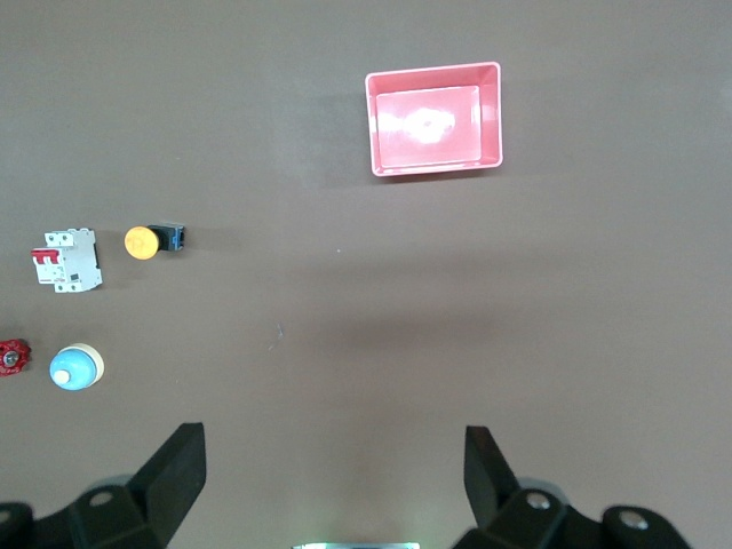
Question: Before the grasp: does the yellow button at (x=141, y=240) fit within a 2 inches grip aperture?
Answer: yes

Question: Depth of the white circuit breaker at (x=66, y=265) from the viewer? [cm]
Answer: 54.4 centimeters

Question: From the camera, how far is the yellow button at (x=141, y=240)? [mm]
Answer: 514 millimeters

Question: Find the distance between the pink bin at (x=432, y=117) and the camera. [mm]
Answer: 543 millimeters

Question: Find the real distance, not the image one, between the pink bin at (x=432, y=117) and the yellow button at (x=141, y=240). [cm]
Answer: 37.8 centimeters

